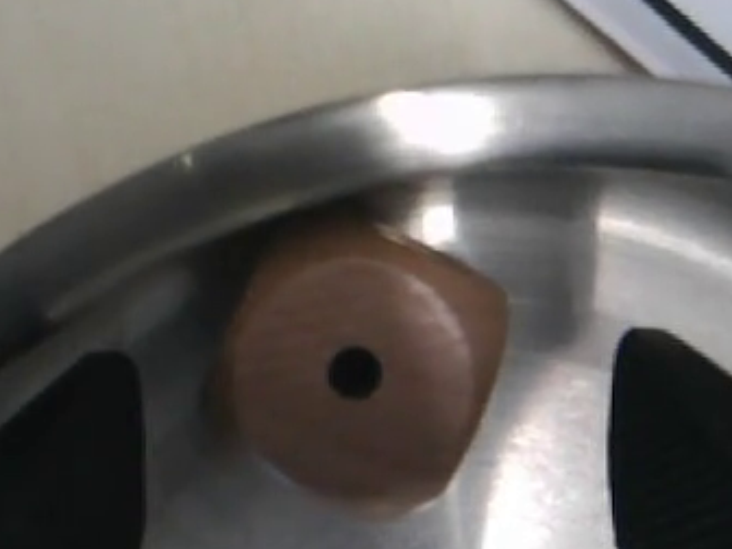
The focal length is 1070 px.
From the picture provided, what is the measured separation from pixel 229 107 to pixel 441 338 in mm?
45

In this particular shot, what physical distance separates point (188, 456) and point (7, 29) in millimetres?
60

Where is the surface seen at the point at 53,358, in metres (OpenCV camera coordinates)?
(-0.038, 0.010, 0.130)

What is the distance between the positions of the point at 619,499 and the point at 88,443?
5.7 centimetres

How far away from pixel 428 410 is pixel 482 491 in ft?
0.121

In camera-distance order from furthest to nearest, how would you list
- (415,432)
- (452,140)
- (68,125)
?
(68,125) > (415,432) > (452,140)

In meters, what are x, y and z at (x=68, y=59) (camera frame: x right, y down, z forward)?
(-0.038, -0.028, 0.135)

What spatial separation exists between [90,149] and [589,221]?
0.065m

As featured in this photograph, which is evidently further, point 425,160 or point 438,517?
point 438,517

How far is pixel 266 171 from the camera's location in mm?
97

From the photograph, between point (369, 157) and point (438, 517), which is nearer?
point (369, 157)

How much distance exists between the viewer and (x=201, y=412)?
14.3 cm

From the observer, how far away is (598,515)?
151 millimetres

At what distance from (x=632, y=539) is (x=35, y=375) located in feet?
0.226

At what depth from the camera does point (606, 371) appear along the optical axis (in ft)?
0.484

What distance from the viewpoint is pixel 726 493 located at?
0.302ft

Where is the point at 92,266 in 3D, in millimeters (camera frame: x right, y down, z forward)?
(-25, -1, 97)

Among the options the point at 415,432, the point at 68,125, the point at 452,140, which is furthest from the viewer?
the point at 68,125

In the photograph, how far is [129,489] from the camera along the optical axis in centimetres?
11.5

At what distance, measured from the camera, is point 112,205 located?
0.317ft

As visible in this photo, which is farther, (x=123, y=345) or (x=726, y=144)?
(x=123, y=345)

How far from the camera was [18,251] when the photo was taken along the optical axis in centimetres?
9.7

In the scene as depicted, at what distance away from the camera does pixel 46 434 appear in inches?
3.76
